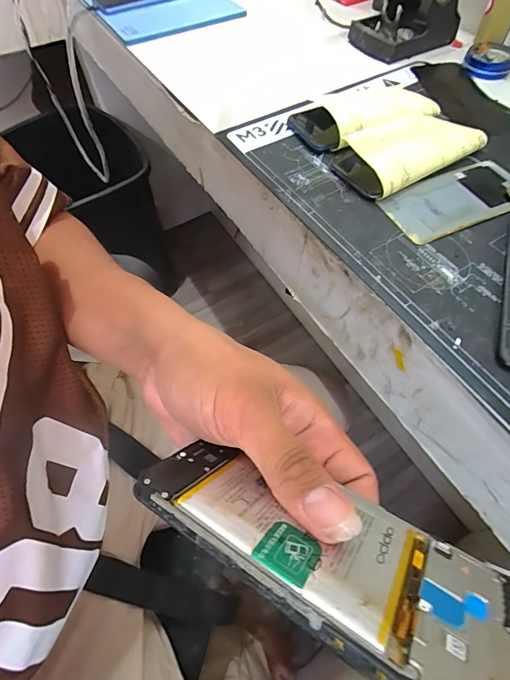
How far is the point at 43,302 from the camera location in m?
0.25

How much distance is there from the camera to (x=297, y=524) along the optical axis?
156mm

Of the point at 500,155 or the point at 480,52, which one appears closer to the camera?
the point at 500,155

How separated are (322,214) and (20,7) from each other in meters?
0.81

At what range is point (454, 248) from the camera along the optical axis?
0.34 metres

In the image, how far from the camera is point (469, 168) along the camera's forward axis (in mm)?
390

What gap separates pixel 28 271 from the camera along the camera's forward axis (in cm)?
23.9

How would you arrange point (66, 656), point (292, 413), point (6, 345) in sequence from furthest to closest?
point (66, 656)
point (6, 345)
point (292, 413)

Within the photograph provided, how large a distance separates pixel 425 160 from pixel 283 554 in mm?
377

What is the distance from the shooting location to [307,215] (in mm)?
361

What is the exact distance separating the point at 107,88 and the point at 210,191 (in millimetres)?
580

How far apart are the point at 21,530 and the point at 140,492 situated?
12.9 cm

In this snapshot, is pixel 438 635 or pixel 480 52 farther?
pixel 480 52

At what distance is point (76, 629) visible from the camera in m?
0.36

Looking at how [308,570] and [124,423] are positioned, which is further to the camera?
[124,423]

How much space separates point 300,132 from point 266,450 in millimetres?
384

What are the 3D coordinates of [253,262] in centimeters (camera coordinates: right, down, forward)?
(-0.5, -28.3, 133.8)

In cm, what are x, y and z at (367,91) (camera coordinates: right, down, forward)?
(14.1, -31.1, 44.7)

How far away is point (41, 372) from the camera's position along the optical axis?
260 millimetres

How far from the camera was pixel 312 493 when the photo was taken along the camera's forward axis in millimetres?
157

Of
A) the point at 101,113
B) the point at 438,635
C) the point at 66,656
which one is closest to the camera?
the point at 438,635

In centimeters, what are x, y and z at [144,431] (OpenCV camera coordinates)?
(-12.5, 10.2, 43.6)

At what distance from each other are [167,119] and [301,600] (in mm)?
584
